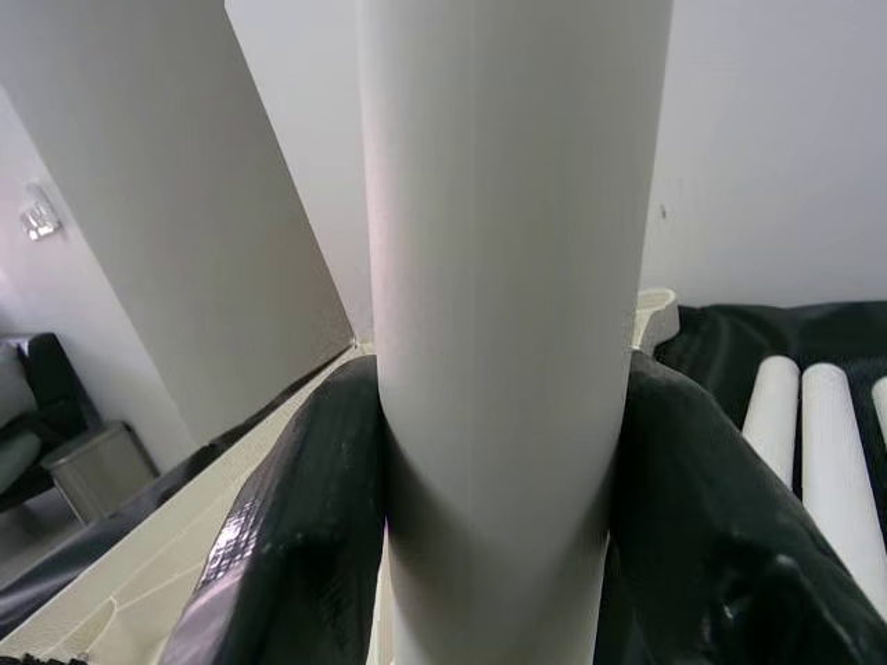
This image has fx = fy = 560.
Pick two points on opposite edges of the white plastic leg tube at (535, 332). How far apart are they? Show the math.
True span: about 3.1 cm
Endpoints: (376, 332), (629, 332)
Span in pixels = 629 - 376 = 253 px
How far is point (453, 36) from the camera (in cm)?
5.6
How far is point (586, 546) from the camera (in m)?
0.073
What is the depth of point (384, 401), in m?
0.072
